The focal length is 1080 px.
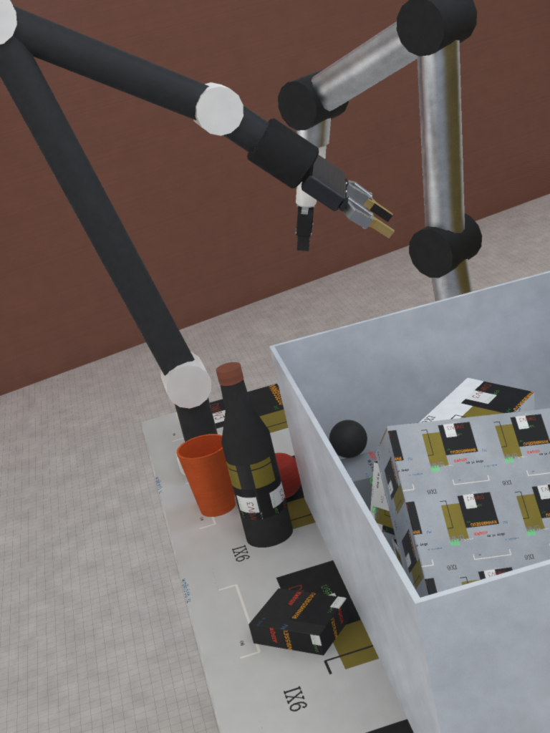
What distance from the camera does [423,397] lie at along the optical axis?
139.2 centimetres

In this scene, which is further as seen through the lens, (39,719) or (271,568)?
(39,719)

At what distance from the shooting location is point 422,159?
5.283 ft

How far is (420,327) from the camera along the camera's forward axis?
135.9 cm

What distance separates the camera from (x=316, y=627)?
3.629ft

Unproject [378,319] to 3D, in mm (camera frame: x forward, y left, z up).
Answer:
(1345, -129, 59)

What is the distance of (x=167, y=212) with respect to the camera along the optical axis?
4.516 metres

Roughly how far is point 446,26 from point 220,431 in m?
0.680

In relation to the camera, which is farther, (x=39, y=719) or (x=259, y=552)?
(x=39, y=719)

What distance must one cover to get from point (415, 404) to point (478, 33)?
13.149 feet

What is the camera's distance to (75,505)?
3.316 m

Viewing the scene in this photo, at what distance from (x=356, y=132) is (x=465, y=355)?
3.600 m

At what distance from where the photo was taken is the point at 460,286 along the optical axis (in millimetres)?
1673

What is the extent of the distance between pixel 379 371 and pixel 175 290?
130.48 inches

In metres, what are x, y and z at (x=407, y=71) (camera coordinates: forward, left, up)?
(4.872, -0.601, 1.334)

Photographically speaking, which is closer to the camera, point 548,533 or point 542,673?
point 542,673

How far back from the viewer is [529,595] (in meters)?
0.795
